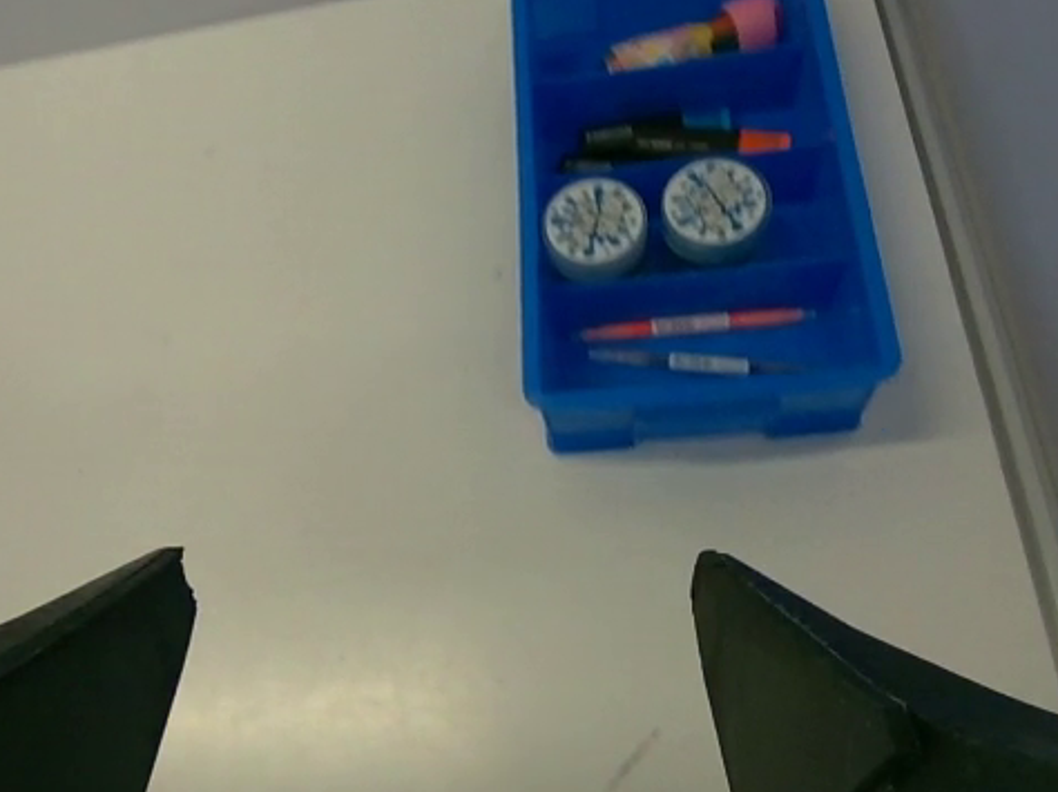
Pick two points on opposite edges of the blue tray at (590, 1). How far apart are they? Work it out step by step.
Real size ≈ 19.6 cm
Edge pixels: (521, 200), (861, 174)
Size in pixels = sqrt((861 - 521)^2 + (200 - 174)^2) = 341 px
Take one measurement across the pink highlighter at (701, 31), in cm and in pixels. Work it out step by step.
Real size ≈ 11.9 cm
Edge pixels: (610, 50), (781, 16)
Size in pixels = sqrt((781 - 610)^2 + (50 - 16)^2) = 174 px
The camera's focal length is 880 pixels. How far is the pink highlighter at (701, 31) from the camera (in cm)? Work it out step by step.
Distance = focal length * real size / size in pixels = 880 * 11.9 / 174 = 60.2 cm
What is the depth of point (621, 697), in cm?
50.1
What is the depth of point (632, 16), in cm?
63.7
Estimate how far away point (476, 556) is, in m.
0.546
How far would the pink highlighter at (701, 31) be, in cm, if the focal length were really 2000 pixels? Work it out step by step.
Distance = focal length * real size / size in pixels = 2000 * 11.9 / 174 = 136.8 cm
